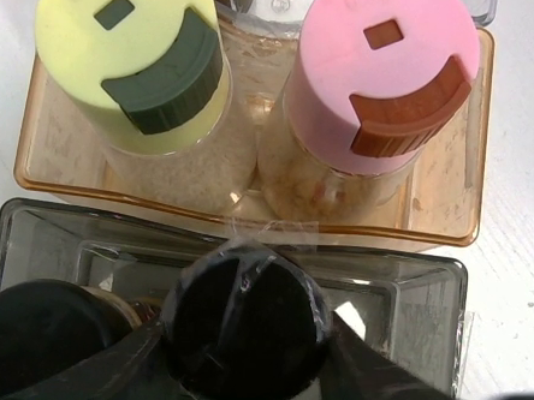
Of the amber tray at pixel (456, 209) and the black-capped jar at pixel (245, 323), the one with less distance to the fingertips is the black-capped jar.
Projected onto the approach axis, the distance from the fingertips to the pink-capped jar at pixel (387, 59) comes to 0.034 m.
Projected onto the approach axis, the distance from the fingertips to the smoky grey tray at pixel (426, 293) comes to 0.028 m.
From the hand's current position, the smoky grey tray at pixel (426, 293) is to the right.
The yellow-capped jar at pixel (129, 47) is located 0.084 m from the end effector's fingertips.
Relative to the jaws, the side-to-side position of the pink-capped jar at pixel (387, 59) is 0.036 m right.
